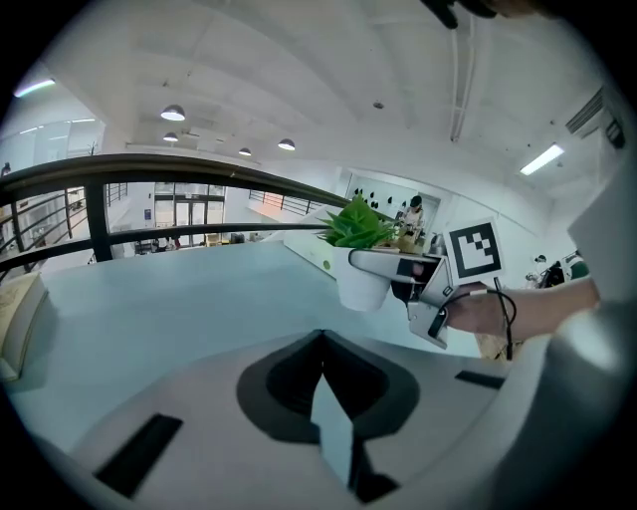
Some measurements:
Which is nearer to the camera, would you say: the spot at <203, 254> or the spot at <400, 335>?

The spot at <400, 335>

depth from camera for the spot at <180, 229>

40.9 centimetres

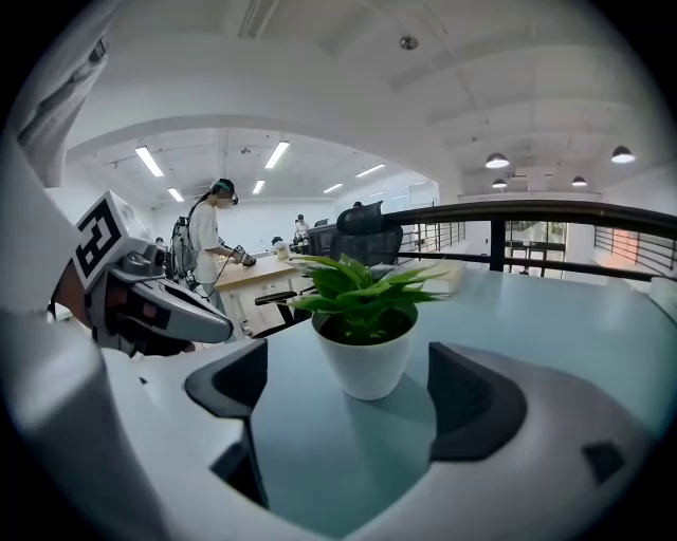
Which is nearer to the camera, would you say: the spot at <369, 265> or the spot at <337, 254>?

The spot at <369, 265>

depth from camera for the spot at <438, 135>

306.7 centimetres

